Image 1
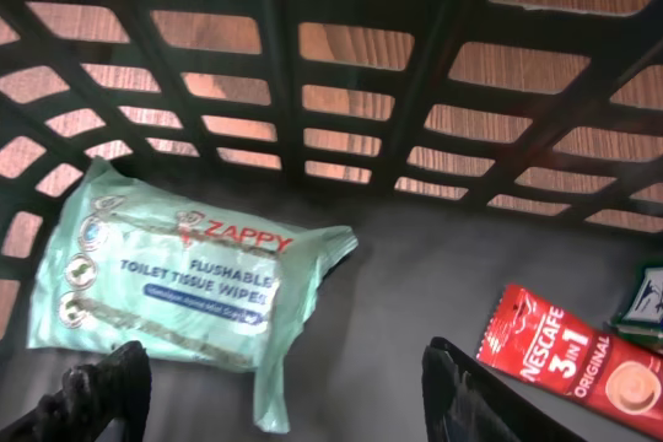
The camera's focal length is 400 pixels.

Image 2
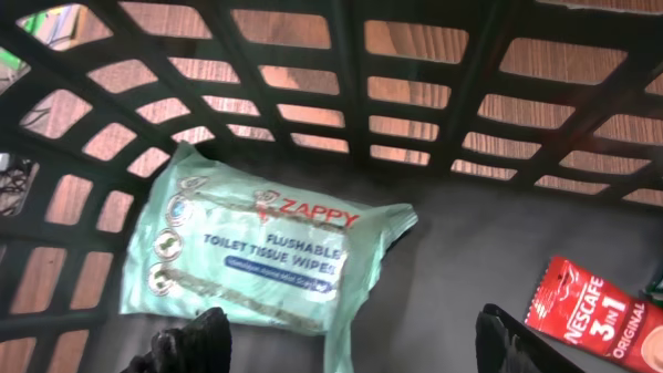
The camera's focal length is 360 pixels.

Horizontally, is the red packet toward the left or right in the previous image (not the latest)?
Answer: Right.
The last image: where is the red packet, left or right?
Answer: Right.
